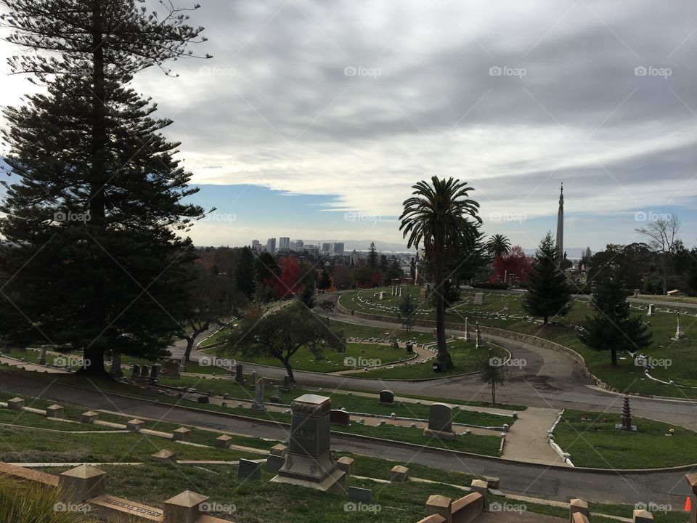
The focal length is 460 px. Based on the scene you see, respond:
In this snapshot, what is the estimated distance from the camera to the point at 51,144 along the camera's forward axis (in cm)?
1981

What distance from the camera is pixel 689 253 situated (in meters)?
61.4

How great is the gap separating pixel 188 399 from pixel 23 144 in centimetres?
1295

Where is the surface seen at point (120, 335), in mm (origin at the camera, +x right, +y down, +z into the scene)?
(-10382, 3384, 20859)

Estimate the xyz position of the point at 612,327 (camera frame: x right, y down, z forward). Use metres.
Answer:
(15.67, 3.90, 27.23)

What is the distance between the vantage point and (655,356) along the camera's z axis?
28.0m

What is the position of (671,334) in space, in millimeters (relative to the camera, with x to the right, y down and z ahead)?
(22110, 4988, 31359)

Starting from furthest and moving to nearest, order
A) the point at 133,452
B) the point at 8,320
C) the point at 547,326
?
the point at 547,326 → the point at 8,320 → the point at 133,452

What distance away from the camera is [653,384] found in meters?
23.9

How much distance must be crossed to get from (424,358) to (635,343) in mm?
15358

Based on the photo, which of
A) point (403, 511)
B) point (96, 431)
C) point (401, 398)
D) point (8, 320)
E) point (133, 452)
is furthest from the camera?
point (401, 398)

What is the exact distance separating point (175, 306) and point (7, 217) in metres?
7.68

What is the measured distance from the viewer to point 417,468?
1226cm

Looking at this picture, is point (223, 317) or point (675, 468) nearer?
point (675, 468)

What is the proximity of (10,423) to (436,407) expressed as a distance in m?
12.6

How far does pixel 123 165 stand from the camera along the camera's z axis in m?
20.4

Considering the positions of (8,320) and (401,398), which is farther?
(401,398)

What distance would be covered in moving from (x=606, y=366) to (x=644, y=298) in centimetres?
2425

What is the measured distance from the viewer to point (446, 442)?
51.0ft

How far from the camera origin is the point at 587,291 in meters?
54.4

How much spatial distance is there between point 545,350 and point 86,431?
3416 cm

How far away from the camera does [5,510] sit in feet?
14.7
